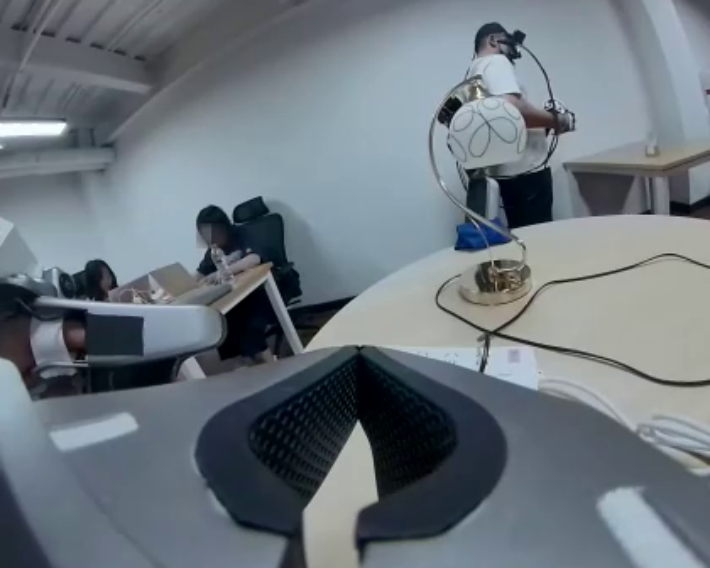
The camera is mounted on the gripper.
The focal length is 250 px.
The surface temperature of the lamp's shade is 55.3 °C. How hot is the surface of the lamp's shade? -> The surface of the lamp's shade is at 55.3 °C.
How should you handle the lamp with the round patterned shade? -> Grip it gently by its metal stem or base, keep pressure off the round shade, and watch out for the cord.
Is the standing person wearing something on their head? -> Yes, the standing person has dark headgear on.
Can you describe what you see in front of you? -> Your gripper points toward a pale round table holding a lamp with a gold-coloured base and some cables, while one person stands behind it wearing headgear and others sit near a desk on the left of a white-walled room.
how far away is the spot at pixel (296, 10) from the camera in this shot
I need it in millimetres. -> Roughly 1177 mm
